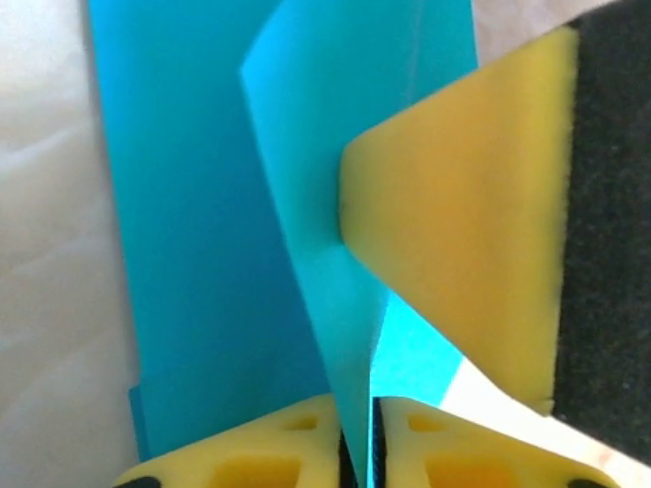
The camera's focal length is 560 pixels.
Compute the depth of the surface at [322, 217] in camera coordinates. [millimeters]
The surface at [322, 217] sits about 80mm away.
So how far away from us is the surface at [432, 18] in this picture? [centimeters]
That's 12.9cm.
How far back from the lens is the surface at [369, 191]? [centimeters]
Its depth is about 7.2cm.
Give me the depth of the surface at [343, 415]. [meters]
The surface at [343, 415] sits about 0.076m away.
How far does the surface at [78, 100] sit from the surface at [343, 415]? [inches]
Approximately 2.3in.
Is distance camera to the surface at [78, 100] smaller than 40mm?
no
